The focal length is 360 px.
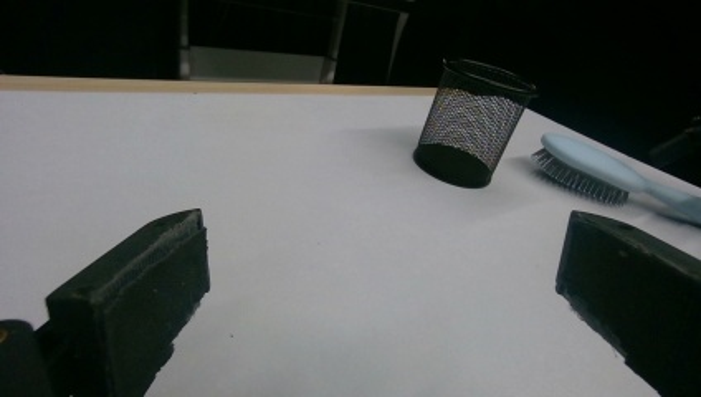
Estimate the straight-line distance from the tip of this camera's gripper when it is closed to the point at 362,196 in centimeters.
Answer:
17.9

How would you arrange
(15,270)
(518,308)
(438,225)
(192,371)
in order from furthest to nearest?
(438,225), (518,308), (15,270), (192,371)

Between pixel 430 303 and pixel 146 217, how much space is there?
17.8cm

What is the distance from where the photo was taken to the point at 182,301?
76 mm

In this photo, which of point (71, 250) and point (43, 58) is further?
point (43, 58)

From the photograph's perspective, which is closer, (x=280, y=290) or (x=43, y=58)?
(x=280, y=290)

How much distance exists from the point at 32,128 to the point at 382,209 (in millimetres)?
273

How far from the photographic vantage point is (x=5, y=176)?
8.59 inches

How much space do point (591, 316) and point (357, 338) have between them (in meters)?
0.120

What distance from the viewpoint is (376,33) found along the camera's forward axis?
2043 millimetres

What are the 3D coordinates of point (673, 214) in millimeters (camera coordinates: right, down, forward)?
(378, 18, 416)

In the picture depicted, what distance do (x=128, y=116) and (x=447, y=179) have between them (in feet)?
0.967

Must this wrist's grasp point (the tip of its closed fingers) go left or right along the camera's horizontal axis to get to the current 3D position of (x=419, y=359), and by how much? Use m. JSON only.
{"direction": "right", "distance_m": 0.024}

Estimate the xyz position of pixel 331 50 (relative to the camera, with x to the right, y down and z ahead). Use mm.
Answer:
(-98, -761, 1840)

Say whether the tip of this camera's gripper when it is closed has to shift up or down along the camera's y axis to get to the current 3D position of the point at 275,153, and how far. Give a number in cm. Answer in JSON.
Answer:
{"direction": "up", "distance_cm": 4.8}

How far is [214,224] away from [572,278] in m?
0.197

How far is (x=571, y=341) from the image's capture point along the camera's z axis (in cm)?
21.2

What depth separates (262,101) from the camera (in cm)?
41.0

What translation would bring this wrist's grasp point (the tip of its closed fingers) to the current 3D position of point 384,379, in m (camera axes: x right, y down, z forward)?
(0.006, 0.076, 0.051)

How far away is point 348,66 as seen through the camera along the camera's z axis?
2.082 meters

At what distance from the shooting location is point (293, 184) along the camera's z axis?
0.929 feet

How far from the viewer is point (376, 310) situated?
0.648 feet

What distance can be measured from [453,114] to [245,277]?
22.8 cm

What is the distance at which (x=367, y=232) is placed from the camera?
0.254 metres

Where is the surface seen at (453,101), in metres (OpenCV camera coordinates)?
(0.092, -0.086, 0.318)

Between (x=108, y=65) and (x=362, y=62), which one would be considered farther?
(x=362, y=62)

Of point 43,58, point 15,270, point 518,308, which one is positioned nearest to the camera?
point 15,270
